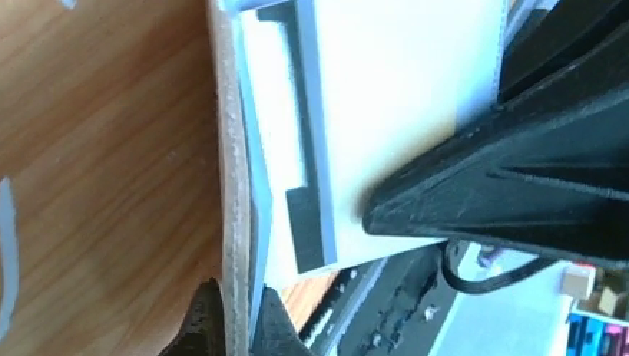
Point <357, 147> and point <351, 315>: distance?
1) 22.3 centimeters
2) 12.8 centimeters
2) 12.8 centimeters
Point <341, 231> and point <161, 244>: distance?
1) 3.4 centimeters
2) 2.3 centimeters
3) 5.2 centimeters
4) 1.5 centimeters
3) 5.2 centimeters
Point <165, 114> and point <265, 20>: distance?
1) 3.8 centimeters
2) 6.8 centimeters
3) 12.3 centimeters
1) 3.8 centimeters
Estimate depth: point <351, 315>.
1) 27.2 centimeters
2) 46.3 centimeters
1) 27.2 centimeters
What is the depth value of point <265, 20>?
1) 6.4 centimeters
2) 13.4 centimeters
2) 13.4 centimeters
How far off is point <165, 114> from whoever took this picture?
1) 54.7 centimeters
2) 15.4 centimeters
3) 29.1 centimeters
4) 103.1 centimeters
2) 15.4 centimeters
What's the depth to point <621, 309>?
1) 894.1 centimeters
2) 440.2 centimeters
3) 1816.3 centimeters
2) 440.2 centimeters
distance camera point <341, 231>
1) 7.5 centimeters
2) 11.6 centimeters
3) 4.8 centimeters
4) 17.9 centimeters
4) 17.9 centimeters
